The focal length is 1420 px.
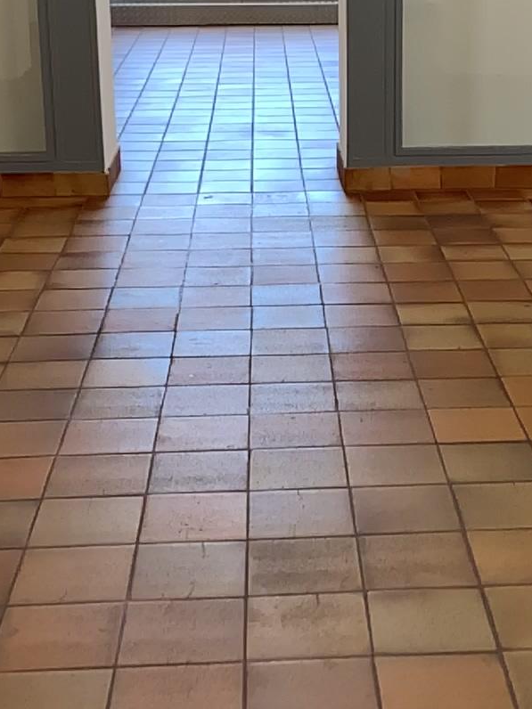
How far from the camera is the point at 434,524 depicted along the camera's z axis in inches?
133

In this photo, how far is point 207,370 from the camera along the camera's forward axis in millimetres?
4286

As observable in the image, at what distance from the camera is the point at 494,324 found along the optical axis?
15.2 feet

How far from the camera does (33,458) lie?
3.75m

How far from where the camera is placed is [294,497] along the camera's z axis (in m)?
3.51
